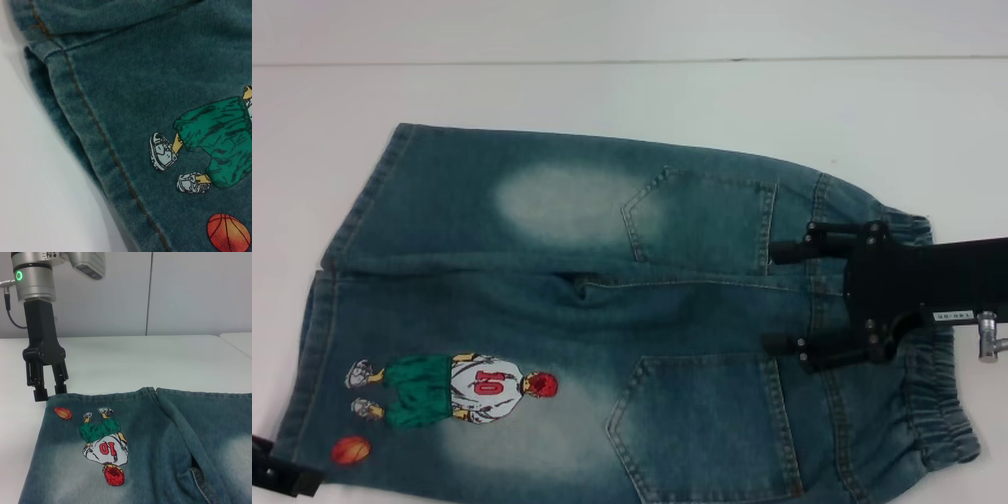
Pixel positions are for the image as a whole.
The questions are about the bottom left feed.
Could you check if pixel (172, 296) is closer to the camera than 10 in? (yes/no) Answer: no
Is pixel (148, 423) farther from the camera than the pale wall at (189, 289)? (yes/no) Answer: no
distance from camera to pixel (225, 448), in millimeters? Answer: approx. 432 mm
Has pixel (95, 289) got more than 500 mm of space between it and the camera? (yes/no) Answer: yes
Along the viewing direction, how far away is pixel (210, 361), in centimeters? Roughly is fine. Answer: approx. 71 cm
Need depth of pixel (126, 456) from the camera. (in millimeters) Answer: approx. 416 mm
